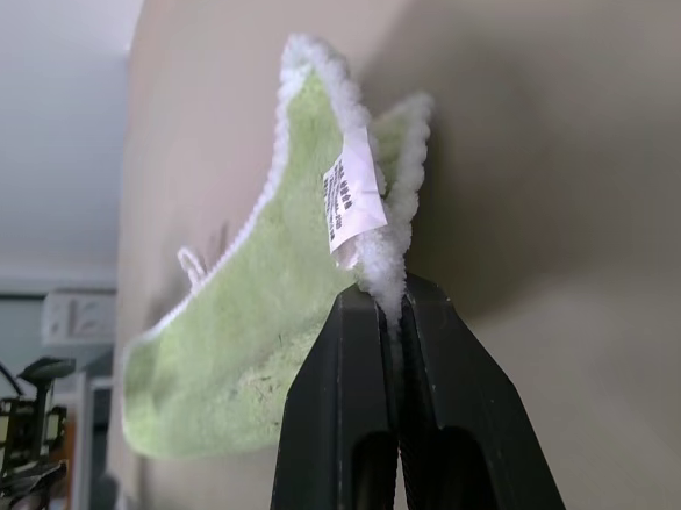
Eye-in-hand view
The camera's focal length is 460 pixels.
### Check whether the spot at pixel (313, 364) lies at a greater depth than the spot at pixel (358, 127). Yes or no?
no

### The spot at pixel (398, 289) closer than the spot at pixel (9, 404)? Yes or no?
yes

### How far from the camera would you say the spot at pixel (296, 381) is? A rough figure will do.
0.07 m

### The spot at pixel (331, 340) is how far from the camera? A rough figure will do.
0.07 m

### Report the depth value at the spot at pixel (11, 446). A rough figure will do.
0.35 m

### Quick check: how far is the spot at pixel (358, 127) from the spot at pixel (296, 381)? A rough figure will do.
0.06 m

